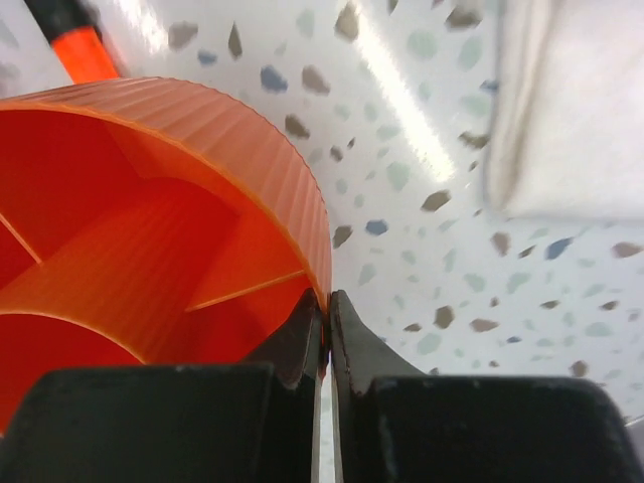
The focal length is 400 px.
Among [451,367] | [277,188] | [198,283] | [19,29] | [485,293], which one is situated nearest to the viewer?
[277,188]

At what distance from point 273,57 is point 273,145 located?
5.59 inches

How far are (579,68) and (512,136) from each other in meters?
0.048

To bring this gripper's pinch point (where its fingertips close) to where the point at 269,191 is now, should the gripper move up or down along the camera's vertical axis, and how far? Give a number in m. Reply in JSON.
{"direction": "up", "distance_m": 0.033}

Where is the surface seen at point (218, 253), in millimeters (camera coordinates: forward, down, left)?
(170, 2, 48)

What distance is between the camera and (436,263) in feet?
0.984

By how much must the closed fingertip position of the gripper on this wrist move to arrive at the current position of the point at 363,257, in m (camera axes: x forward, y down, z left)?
(0.148, -0.011, -0.027)

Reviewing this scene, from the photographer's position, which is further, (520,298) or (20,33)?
(520,298)

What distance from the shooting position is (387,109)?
256 millimetres

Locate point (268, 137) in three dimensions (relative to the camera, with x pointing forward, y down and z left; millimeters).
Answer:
(132, -37, 21)

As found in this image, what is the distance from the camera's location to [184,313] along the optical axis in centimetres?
14.5

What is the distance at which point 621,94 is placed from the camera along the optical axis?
225 mm

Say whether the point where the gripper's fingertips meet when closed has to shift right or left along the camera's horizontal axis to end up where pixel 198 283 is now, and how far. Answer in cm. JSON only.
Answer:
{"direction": "left", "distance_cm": 5.0}

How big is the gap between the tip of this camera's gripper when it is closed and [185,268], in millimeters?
56

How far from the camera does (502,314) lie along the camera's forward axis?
319 mm

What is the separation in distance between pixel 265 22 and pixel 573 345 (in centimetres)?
34.2

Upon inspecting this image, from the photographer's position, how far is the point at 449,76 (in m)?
0.249

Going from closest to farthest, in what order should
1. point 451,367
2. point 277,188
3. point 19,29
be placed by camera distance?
point 277,188
point 19,29
point 451,367

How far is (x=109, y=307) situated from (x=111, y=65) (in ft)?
0.602

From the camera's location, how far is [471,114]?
258mm

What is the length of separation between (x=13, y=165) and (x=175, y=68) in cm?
14.6

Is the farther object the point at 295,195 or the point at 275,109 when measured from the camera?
the point at 275,109

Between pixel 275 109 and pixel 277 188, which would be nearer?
pixel 277 188

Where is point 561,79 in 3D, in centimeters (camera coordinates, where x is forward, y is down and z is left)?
(22.4, -9.6, -13.3)

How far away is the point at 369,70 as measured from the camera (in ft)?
0.811

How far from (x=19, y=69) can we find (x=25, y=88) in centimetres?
1.0

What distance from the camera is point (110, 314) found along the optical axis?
0.122 meters
